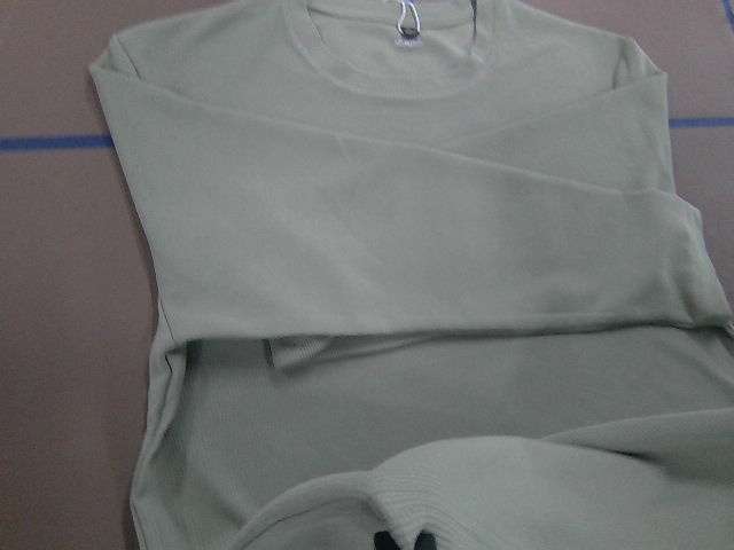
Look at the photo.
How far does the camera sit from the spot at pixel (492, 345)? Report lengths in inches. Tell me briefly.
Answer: That's 16.7 in.
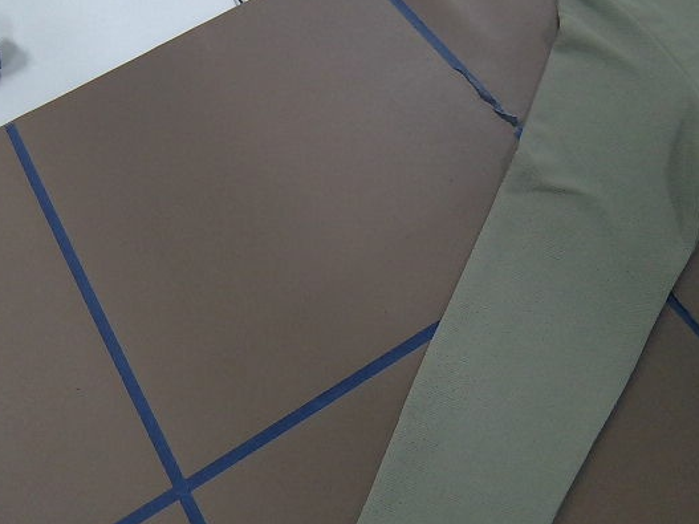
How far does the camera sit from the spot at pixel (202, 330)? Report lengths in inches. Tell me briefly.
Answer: That's 19.9 in.
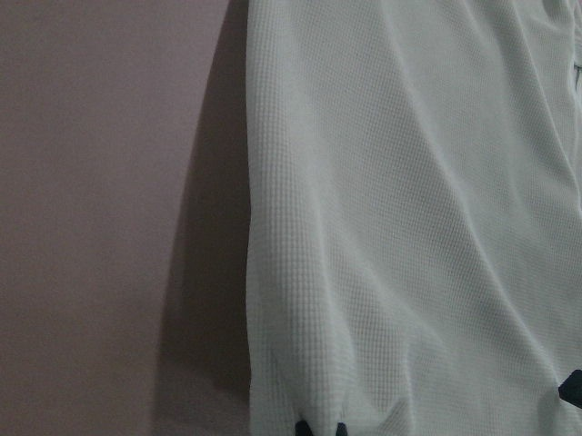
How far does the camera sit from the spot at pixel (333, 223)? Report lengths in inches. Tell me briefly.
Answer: That's 8.3 in.
